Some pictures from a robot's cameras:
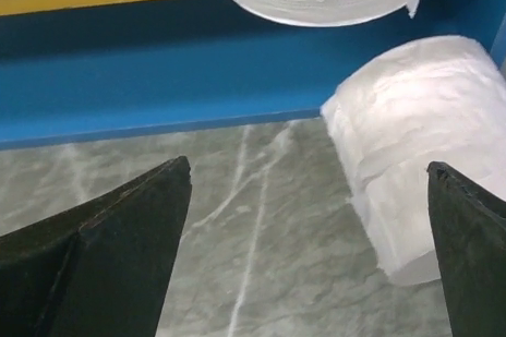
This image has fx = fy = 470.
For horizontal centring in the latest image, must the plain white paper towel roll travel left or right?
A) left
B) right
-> A
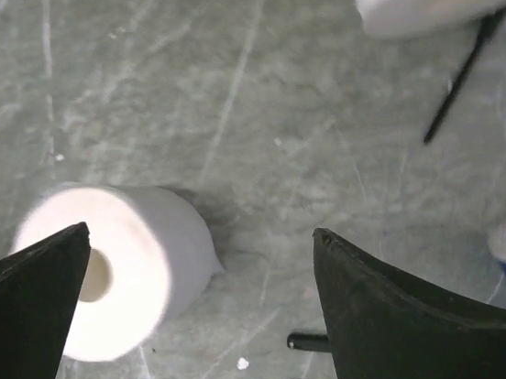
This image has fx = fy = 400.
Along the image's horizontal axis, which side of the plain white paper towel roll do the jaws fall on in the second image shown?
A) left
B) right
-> B
